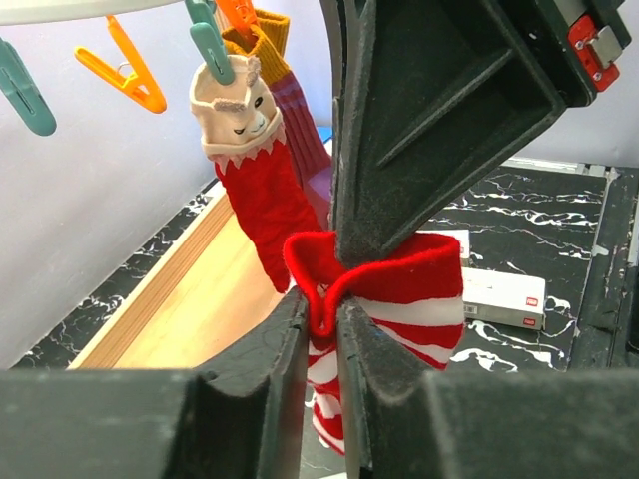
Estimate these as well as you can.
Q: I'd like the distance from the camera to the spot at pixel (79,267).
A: 71.7 centimetres.
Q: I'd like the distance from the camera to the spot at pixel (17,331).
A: 65.5 centimetres.
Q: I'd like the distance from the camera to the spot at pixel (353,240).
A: 13.6 centimetres.
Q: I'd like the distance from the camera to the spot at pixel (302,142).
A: 45.4 centimetres.
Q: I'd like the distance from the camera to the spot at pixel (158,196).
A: 81.8 centimetres.
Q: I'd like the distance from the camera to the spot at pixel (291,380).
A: 9.0 centimetres.
